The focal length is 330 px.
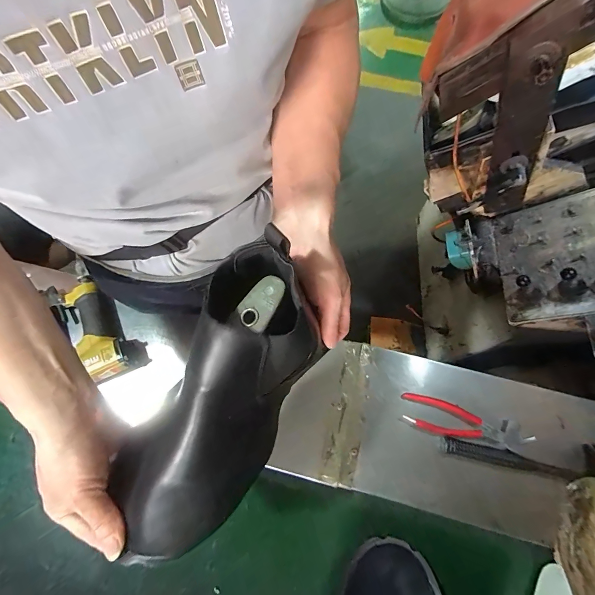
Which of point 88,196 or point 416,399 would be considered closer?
point 88,196

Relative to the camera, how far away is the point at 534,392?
53.9cm

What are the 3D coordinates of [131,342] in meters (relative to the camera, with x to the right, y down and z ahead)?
(-0.287, 0.077, 0.564)

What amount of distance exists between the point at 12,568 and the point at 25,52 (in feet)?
2.237

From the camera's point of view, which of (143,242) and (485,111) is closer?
(143,242)

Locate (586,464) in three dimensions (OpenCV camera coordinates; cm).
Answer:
(42.6, 24.6, 48.1)

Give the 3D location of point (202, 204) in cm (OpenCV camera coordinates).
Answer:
(-8.8, -8.7, 30.4)

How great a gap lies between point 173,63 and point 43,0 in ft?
0.208

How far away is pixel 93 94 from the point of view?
0.189 m

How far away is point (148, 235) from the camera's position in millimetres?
300

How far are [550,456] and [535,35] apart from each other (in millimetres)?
560

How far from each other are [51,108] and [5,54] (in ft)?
0.096

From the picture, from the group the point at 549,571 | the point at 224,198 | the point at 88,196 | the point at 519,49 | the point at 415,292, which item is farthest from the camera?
the point at 415,292

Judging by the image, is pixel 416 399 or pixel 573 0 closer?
pixel 573 0

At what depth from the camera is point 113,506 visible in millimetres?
276

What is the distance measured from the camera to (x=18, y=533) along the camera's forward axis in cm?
50.4

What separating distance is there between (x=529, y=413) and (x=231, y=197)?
55.5 cm

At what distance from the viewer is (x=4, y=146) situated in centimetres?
19.0

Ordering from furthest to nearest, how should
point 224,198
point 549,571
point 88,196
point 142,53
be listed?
point 549,571, point 224,198, point 88,196, point 142,53

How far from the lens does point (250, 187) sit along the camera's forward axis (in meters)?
0.335

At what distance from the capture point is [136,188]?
0.816 feet

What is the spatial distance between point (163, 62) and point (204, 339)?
0.579 ft

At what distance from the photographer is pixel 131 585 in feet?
1.540
